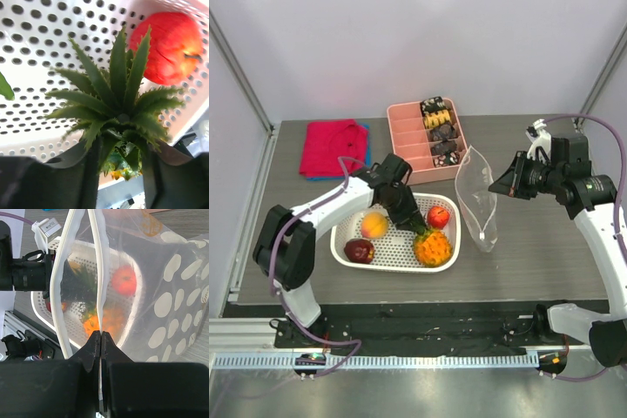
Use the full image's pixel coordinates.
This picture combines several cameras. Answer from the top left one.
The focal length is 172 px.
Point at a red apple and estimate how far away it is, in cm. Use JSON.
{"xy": [172, 45], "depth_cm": 13.6}
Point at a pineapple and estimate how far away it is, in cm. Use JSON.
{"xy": [117, 100], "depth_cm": 11.5}
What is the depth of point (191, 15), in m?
0.141
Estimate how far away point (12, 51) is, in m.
0.140
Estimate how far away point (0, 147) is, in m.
0.199
